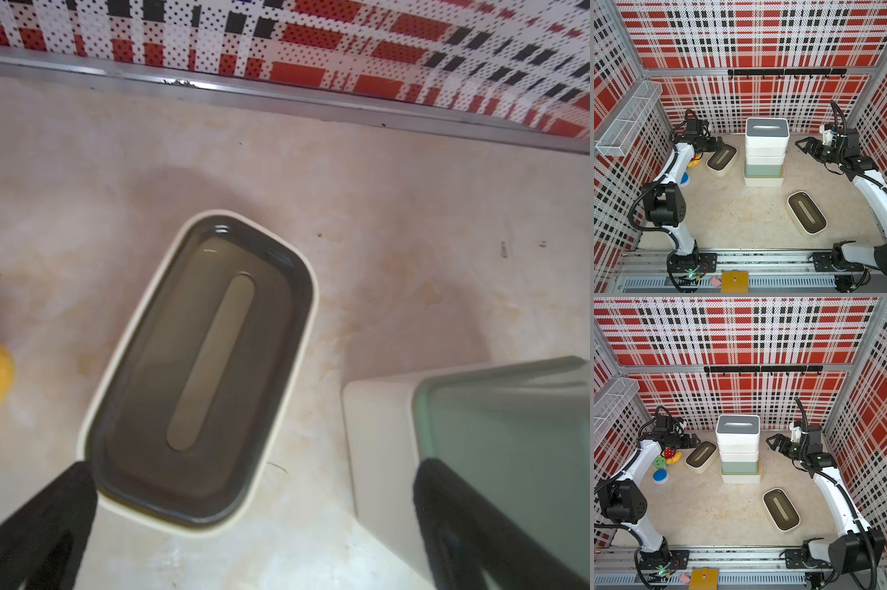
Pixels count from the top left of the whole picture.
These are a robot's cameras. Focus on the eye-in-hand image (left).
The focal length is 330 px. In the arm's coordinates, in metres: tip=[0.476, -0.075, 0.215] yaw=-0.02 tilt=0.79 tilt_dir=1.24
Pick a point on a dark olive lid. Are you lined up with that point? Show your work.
Dark olive lid: pixel (202, 367)
Going straight down, the gripper lands at: (196, 430)
Gap right in the image ~ 0.002 m
Gap up in the image ~ 0.038 m
Image right, in the arm's axes = (cos(yaw), sin(yaw)) = (cos(-0.02), sin(-0.02)) = (1.000, -0.020)
Image up, in the arm's axes = (-sin(yaw), cos(yaw)) = (0.020, 1.000)
Move = gap right * image right + gap up * image up = 0.002 * (1.000, -0.020) + 0.038 * (0.020, 1.000) = (0.003, 0.038) m
New position = tip + move = (0.476, -0.075) + (0.003, 0.038) = (0.479, -0.037) m
Length of the move = sqrt(0.003**2 + 0.038**2) = 0.038 m
Lined up (within 0.02 m)? 0.038 >= 0.02, so no
